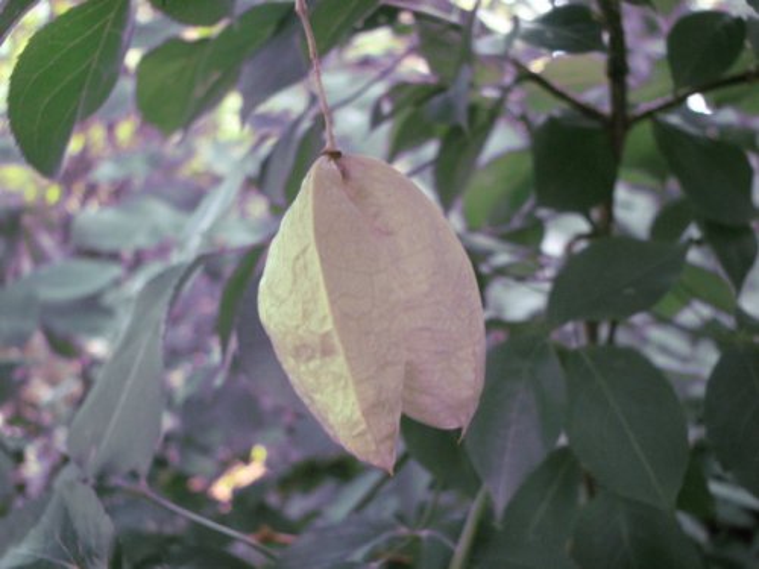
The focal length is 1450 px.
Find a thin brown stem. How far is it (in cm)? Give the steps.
Location: (559, 91)
Endpoints: (509, 61), (606, 122)
Size in the image = √((606 − 509)² + (122 − 61)²) = 115 px
Actual size ≈ 2.9 cm
Distance from the camera = focal length × actual size / size in the image = 1450 × 2.9 / 115 = 36.6 cm
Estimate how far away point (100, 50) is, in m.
0.29
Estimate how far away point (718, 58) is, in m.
0.34
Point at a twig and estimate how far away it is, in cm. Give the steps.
Location: (195, 516)
Endpoints: (114, 483), (275, 554)
Size in the image = √((275 − 114)² + (554 − 483)²) = 176 px
Actual size ≈ 4.0 cm
Distance from the camera = focal length × actual size / size in the image = 1450 × 4.0 / 176 = 33.0 cm
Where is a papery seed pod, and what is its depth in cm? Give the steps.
Location: (374, 307)
Endpoints: (334, 158), (392, 465)
Size in the image = √((392 − 334)² + (465 − 158)²) = 312 px
Actual size ≈ 5.2 cm
Distance from the camera = focal length × actual size / size in the image = 1450 × 5.2 / 312 = 24.2 cm
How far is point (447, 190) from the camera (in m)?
0.38
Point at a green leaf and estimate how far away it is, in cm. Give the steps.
Location: (128, 390)
Endpoints: (100, 474), (169, 267)
Size in the image = √((169 − 100)² + (474 − 267)²) = 218 px
Actual size ≈ 4.8 cm
Distance from the camera = focal length × actual size / size in the image = 1450 × 4.8 / 218 = 31.9 cm
